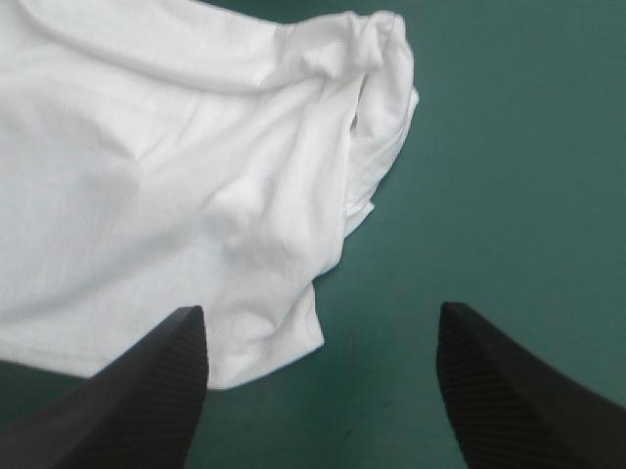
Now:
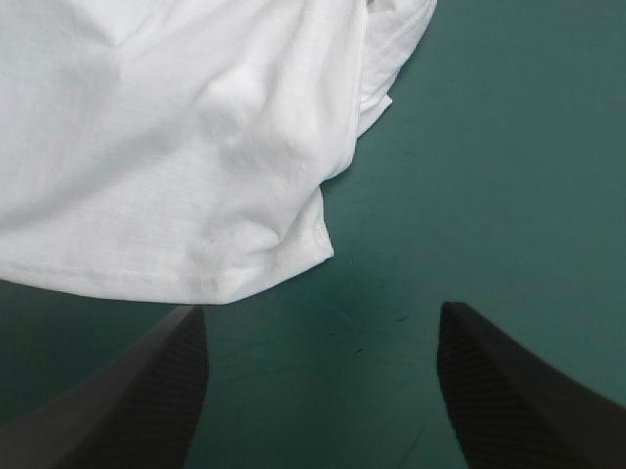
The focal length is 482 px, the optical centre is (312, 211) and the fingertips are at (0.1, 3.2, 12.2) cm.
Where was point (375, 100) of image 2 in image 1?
[358, 207]
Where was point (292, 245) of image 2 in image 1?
[286, 334]
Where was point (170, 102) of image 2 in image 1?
[181, 208]
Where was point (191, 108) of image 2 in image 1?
[199, 214]
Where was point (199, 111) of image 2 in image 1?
[206, 216]
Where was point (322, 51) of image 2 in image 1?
[313, 167]
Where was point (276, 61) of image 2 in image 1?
[274, 175]
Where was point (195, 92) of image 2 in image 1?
[203, 200]
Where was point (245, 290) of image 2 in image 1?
[243, 376]
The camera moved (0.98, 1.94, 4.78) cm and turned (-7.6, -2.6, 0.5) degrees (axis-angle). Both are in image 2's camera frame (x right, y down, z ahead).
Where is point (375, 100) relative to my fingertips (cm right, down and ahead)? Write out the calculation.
Same point in image 1: (358, 207)
Lens distortion: small
Without the rotation = (358, 207) rotated by (7.6, 2.6, -0.5) degrees = (380, 142)
Parallax in y = 142 - 100 = 42 px
Pixels from centre = 142 - 211 = -69 px
Depth = (focal length * move down - pixels from centre * move ahead) / parallax = (482 * 1.94 - (-69) * 4.78) / 42 = (935.08 - (-329.82)) / 42 = 1264.9 / 42 = 30.1 cm
Right of the camera = (x - centre x) * depth / focal length = (375 - 312) * 30.1 / 482 = 3.9 cm
Down from the camera = (y - centre y) * depth / focal length = (100 - 211) * 30.1 / 482 = -6.9 cm
From the fingertips = (right, down, depth) - fingertips = (3.9, -6.9, 30.1) - (0.1, 3.2, 12.2) = (3.8, -10.1, 17.9) cm
Would the fingertips close on that exact spot? no
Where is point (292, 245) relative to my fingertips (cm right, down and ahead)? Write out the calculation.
Same point in image 1: (286, 334)
Lens distortion: small
Without the rotation = (286, 334) rotated by (7.6, 2.6, -0.5) degrees = (309, 268)
Parallax in y = 268 - 245 = 23 px
Pixels from centre = 268 - 211 = 57 px
Depth = (focal length * move down - pixels from centre * move ahead) / parallax = (482 * 1.94 - 57 * 4.78) / 23 = (935.08 - 272.46) / 23 = 662.62 / 23 = 28.8 cm
Right of the camera = (x - centre x) * depth / focal length = (292 - 312) * 28.8 / 482 = -1.2 cm
Down from the camera = (y - centre y) * depth / focal length = (245 - 211) * 28.8 / 482 = 2.0 cm
From the fingertips = (right, down, depth) - fingertips = (-1.2, 2.0, 28.8) - (0.1, 3.2, 12.2) = (-1.3, -1.2, 16.6) cm
Would the fingertips close on that exact spot? no
